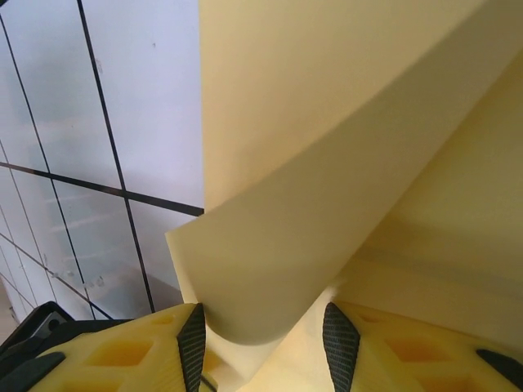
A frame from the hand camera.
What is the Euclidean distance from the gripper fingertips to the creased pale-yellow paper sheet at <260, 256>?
Roughly 18 millimeters

